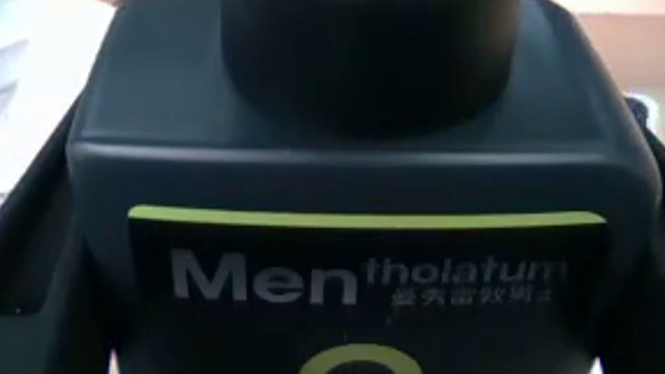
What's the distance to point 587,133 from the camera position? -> 8.4 centimeters
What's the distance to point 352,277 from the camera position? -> 8.8 centimeters
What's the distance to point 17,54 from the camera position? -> 52.5 centimeters
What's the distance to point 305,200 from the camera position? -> 8.2 centimeters
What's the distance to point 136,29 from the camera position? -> 9.9 centimeters
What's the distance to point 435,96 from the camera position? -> 8.2 centimeters
